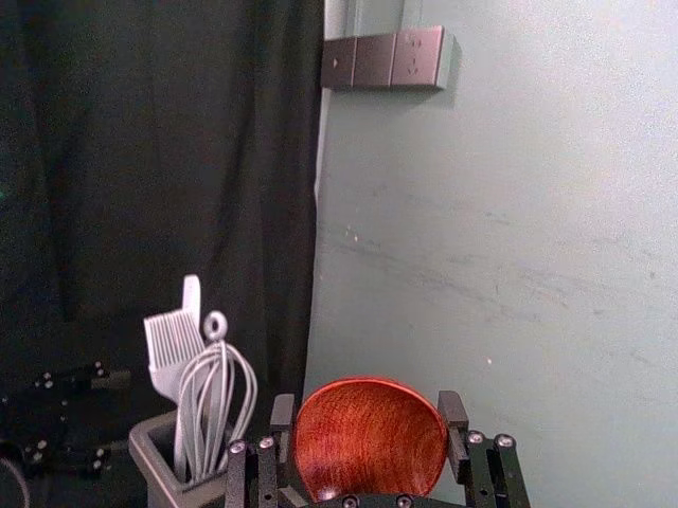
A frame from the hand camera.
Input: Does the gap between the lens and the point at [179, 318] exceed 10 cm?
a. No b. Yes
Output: b
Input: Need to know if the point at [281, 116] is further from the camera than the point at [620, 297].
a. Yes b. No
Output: a
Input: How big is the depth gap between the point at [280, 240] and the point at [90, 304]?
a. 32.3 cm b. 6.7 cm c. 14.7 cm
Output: c
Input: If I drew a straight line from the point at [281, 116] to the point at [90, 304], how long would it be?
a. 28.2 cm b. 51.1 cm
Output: b
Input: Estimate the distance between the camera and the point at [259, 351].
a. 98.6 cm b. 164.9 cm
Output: a
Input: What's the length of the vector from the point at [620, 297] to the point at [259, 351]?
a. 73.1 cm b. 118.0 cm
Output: a
